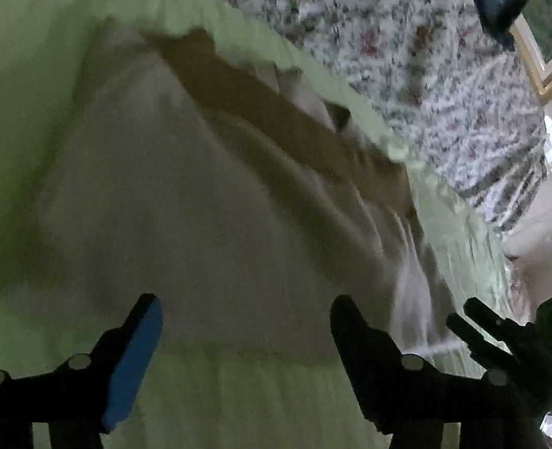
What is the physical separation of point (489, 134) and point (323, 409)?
2.564 ft

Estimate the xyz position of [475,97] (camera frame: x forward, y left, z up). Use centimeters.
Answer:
(57.1, -45.8, 27.8)

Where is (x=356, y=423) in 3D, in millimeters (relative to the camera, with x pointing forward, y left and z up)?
(203, -65, -152)

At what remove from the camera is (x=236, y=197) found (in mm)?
221

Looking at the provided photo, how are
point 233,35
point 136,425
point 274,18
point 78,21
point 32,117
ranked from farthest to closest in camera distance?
point 274,18 → point 233,35 → point 78,21 → point 32,117 → point 136,425

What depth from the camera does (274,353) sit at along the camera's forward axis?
0.637 ft

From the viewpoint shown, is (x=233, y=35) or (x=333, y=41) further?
(x=333, y=41)

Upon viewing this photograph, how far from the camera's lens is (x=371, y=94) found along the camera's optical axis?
558mm

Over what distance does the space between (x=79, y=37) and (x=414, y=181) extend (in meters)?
0.580

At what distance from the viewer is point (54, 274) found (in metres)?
0.127

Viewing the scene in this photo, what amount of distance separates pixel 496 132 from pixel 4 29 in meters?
0.955

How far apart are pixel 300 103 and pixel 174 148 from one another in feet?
0.684

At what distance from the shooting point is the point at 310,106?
371 mm

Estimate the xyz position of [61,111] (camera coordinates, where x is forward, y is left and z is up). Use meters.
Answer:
(0.168, 0.144, 0.076)

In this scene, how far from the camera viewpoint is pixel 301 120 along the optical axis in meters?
0.336

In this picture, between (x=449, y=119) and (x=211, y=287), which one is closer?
(x=211, y=287)

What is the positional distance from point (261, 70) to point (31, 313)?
32.6 centimetres

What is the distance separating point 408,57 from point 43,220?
592 millimetres

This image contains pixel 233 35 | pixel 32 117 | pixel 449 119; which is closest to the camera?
pixel 32 117

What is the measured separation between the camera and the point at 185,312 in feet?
0.553

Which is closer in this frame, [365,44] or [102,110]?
[102,110]

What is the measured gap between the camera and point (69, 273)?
132mm

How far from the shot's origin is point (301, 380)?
195 millimetres
